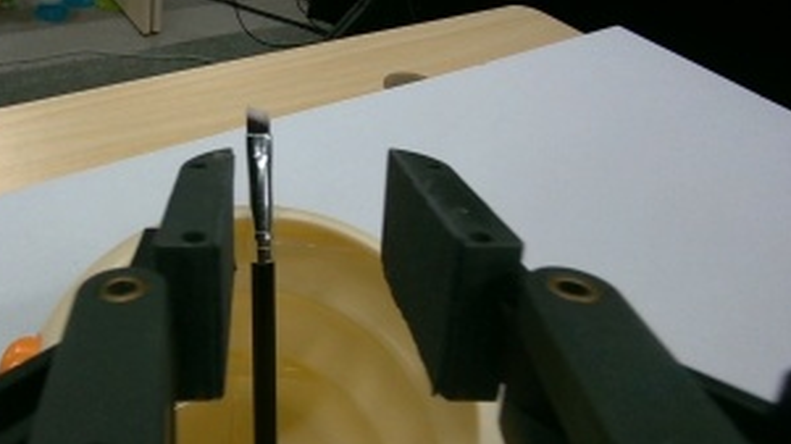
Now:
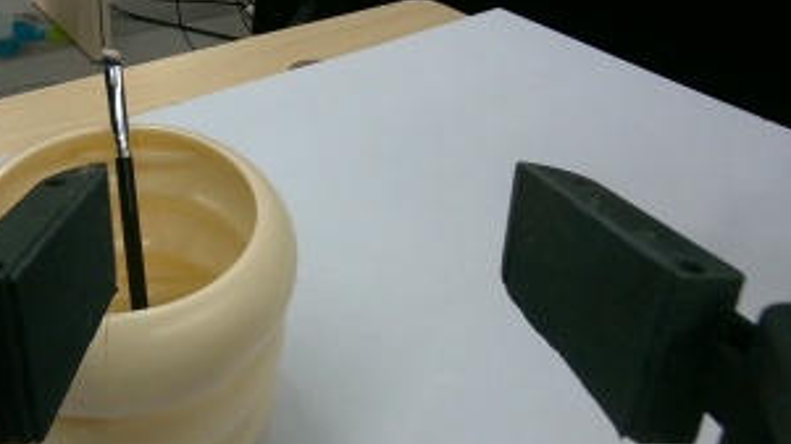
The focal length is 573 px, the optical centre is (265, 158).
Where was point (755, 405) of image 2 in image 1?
on the gripper
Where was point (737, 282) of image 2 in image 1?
on the gripper
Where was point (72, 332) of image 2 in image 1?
on the gripper
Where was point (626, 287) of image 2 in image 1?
on the gripper
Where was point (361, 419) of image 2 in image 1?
out of view
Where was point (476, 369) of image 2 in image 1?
out of view
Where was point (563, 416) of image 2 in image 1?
out of view
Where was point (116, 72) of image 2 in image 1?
[263, 142]
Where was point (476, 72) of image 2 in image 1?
[601, 105]
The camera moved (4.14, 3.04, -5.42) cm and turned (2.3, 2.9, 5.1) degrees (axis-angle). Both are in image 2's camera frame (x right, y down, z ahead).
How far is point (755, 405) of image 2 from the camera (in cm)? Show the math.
Same point in image 1: it moves with the camera, so can't triangulate
Depth: about 6.0 cm
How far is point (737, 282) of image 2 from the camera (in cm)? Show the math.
Same point in image 1: it moves with the camera, so can't triangulate
Depth: about 6.4 cm
